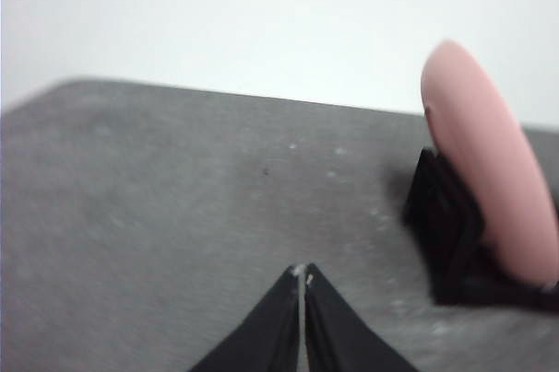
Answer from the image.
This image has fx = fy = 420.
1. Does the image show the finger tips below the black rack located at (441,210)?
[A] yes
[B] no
A
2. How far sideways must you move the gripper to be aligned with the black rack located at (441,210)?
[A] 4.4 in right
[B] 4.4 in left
A
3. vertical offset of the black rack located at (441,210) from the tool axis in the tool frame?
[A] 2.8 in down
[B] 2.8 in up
A
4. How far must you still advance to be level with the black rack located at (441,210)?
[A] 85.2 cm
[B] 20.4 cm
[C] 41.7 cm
B
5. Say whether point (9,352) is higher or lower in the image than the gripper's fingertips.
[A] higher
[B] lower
B
